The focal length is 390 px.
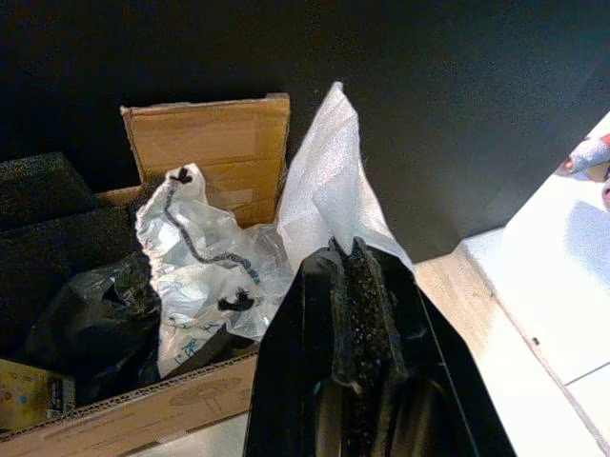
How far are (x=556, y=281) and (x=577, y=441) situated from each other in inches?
12.26

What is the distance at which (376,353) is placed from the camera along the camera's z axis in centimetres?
6.5

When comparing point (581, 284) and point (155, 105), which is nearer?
point (155, 105)

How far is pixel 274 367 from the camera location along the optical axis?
6.4 centimetres

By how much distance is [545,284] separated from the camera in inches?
32.92

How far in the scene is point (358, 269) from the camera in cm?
8.3

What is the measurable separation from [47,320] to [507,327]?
78.6 centimetres

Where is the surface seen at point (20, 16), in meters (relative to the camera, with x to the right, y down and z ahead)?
(-0.195, -0.142, 0.264)

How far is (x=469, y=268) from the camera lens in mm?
852

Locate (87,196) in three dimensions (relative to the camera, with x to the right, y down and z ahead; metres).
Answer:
(-0.215, -0.027, 0.378)

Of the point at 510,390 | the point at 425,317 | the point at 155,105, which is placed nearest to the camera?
the point at 425,317

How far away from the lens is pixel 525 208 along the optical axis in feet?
3.079

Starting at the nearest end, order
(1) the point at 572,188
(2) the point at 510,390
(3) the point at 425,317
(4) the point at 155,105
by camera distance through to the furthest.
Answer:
(3) the point at 425,317
(4) the point at 155,105
(2) the point at 510,390
(1) the point at 572,188

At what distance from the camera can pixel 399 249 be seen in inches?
4.06

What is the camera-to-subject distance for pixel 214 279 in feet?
1.258

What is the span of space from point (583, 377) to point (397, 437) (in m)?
0.887

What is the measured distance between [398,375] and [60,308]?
1.404ft

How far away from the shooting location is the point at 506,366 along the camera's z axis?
74.1 centimetres

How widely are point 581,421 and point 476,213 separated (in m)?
0.424

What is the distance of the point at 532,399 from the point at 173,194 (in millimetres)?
729

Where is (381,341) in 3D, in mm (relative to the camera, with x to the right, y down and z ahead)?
(13, 20, 66)

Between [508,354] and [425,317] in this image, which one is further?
[508,354]
